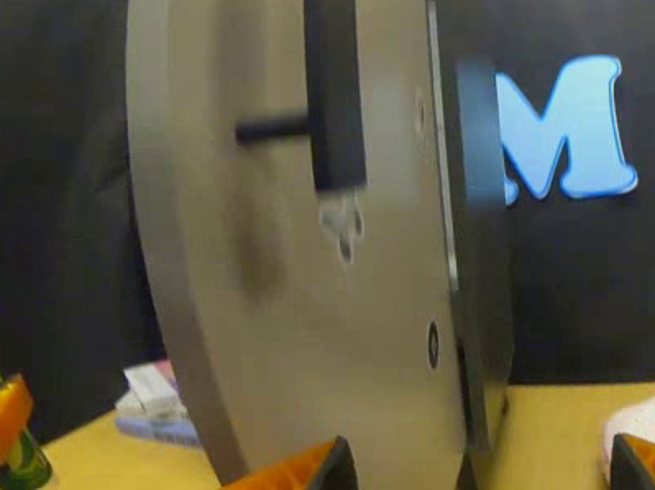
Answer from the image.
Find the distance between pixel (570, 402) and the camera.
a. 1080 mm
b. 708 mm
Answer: b
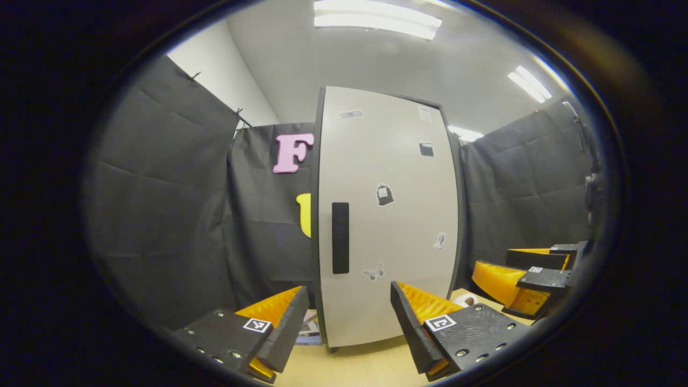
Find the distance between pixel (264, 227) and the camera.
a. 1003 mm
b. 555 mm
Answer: a
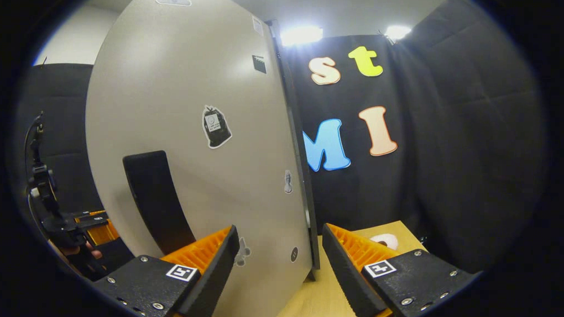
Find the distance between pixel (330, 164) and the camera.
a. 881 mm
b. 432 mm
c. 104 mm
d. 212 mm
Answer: a
